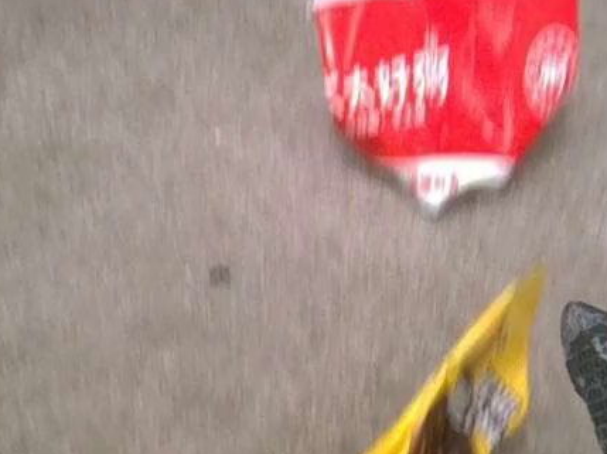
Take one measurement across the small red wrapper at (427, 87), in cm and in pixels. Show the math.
Physical size ≈ 14.6 cm
Edges: (329, 101), (577, 66)
Size in the image = √((577 - 329)² + (101 - 66)²) = 250 px
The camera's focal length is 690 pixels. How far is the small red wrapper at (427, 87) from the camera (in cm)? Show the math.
Distance from the camera = focal length · physical size / size in the image = 690 · 14.6 / 250 = 40.3 cm
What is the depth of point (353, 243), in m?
0.393
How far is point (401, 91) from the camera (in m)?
0.398
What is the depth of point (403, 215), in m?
0.403
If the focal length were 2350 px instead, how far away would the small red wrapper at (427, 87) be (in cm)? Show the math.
Distance from the camera = focal length · physical size / size in the image = 2350 · 14.6 / 250 = 137.2 cm
